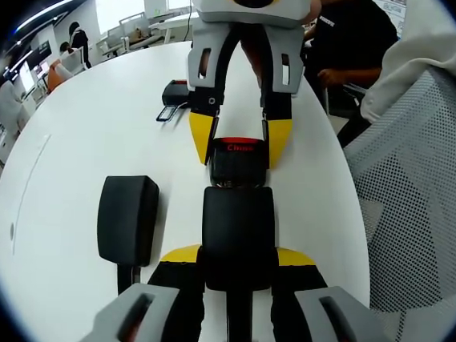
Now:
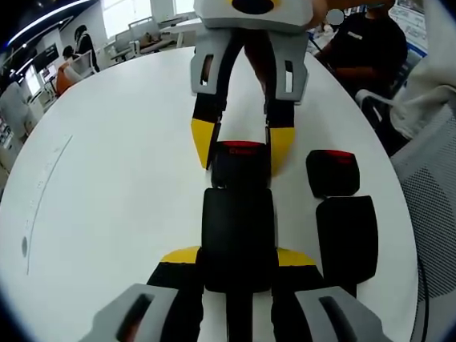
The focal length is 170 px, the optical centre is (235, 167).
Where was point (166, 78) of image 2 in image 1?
[130, 76]
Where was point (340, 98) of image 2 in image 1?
hidden
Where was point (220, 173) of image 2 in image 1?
moved
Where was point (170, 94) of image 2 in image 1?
[127, 91]
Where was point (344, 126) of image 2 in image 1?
hidden
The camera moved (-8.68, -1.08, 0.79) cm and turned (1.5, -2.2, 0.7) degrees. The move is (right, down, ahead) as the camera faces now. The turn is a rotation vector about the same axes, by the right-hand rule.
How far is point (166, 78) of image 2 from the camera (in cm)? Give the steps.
Same point in image 1: (130, 76)
Lens distortion: too large to triangulate
Estimated depth ≈ 30.6 cm
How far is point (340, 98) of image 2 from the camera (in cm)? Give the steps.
Same point in image 1: hidden, so can't triangulate
Estimated depth ≈ 26.4 cm
